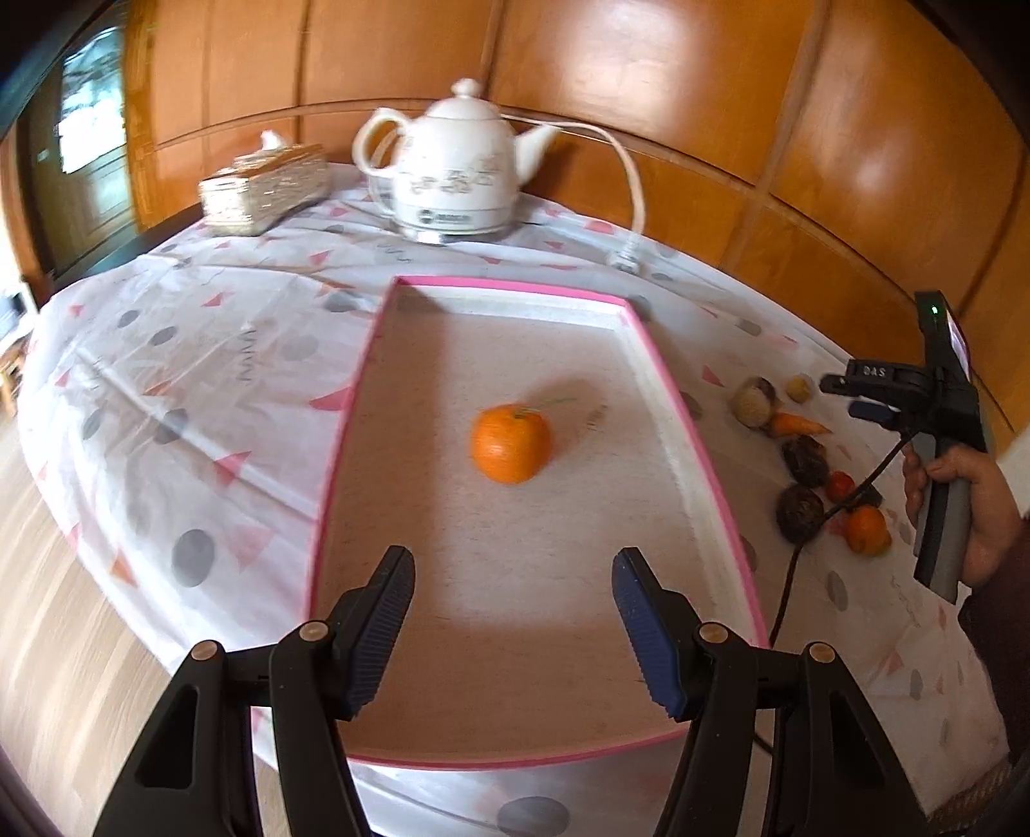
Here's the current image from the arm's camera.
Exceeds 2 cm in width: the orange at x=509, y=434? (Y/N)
Y
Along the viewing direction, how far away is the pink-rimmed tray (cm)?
13.9 cm
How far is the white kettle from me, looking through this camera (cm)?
31.7 cm
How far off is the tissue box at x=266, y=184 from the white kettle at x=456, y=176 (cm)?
25.7 cm
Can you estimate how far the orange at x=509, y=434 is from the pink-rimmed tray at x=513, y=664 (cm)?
9.7 cm
